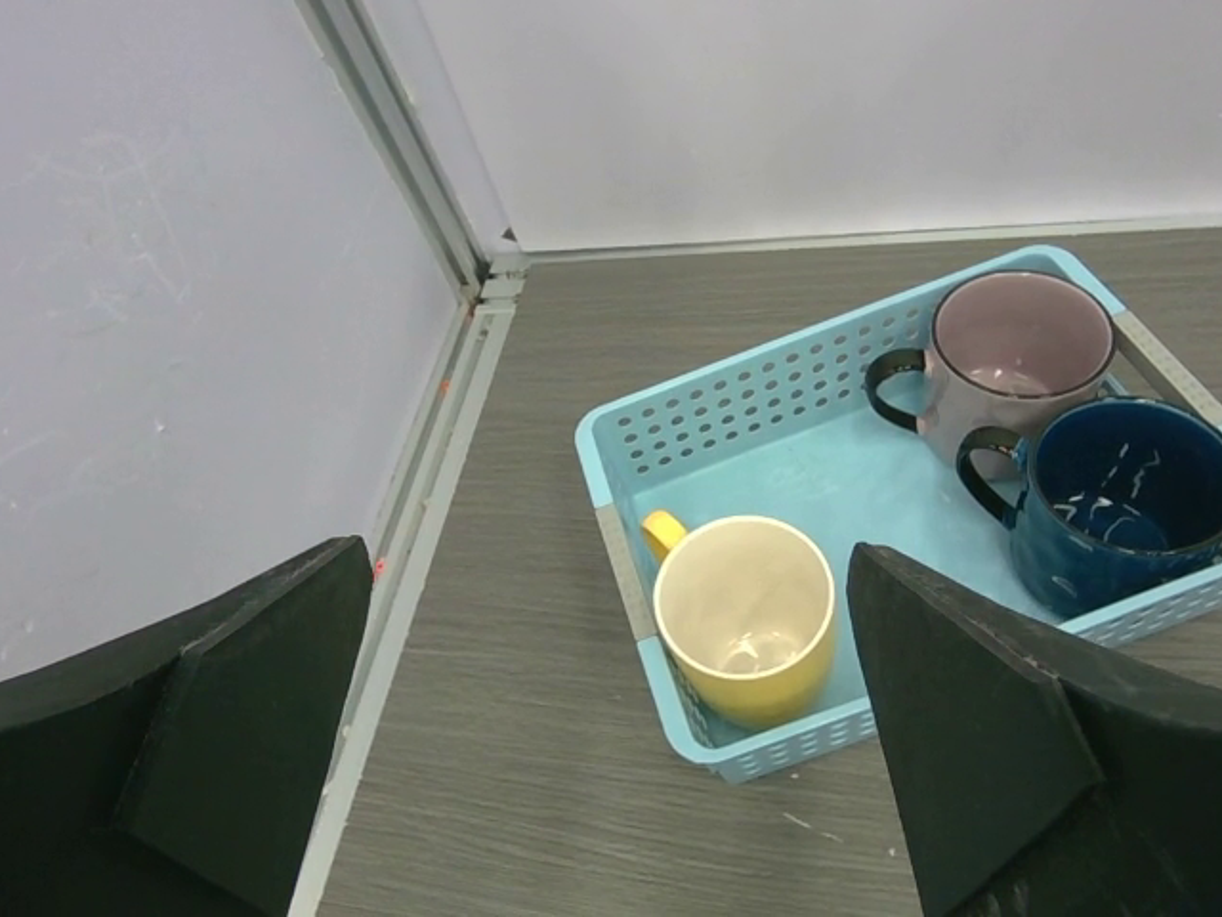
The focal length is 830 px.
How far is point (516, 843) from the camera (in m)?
0.43
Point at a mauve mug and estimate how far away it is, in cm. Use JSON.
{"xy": [1014, 346], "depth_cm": 46.4}
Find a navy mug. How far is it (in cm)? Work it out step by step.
Position in the image: (1129, 497)
Endpoints: (1077, 408), (1145, 588)
Span in the image = √((1145 - 1077)² + (588 - 408)²) = 192 px
Real span ≈ 9.2 cm
Distance = focal length · real span / span in the image = 830 · 9.2 / 192 = 39.8 cm
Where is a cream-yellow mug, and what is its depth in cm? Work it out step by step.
Position in the image: (747, 612)
Endpoints: (744, 516), (744, 725)
Span in the image = 725 - 516 = 209 px
Real span ≈ 9.6 cm
Distance = focal length · real span / span in the image = 830 · 9.6 / 209 = 38.1 cm
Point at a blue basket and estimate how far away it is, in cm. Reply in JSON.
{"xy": [766, 409], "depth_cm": 50.5}
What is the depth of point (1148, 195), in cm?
56.7
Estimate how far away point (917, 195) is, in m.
0.60
